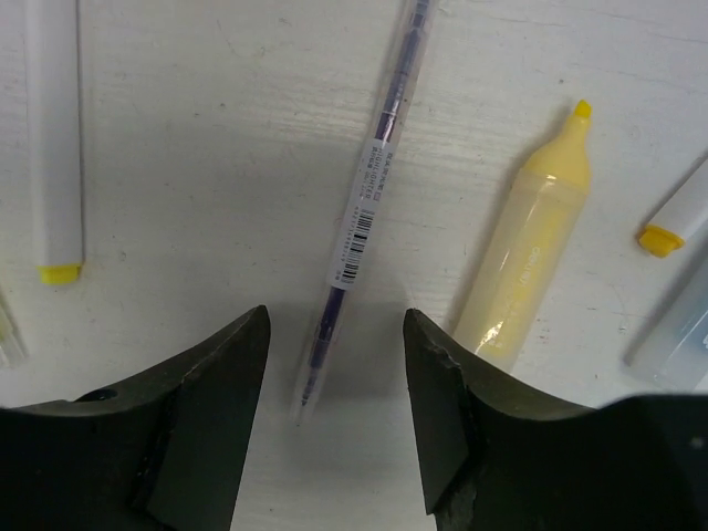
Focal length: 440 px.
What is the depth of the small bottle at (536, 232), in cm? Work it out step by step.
True size: about 2.2 cm
Edges: (501, 217), (565, 244)
Size in the image = sqrt((565 - 501)^2 + (244 - 217)^2) = 69 px
Distance from the camera = focal length * true size / size in the image = 440 * 2.2 / 69 = 14.0 cm
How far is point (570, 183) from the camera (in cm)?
13.5
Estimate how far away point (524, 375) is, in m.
0.163
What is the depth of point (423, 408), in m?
0.110
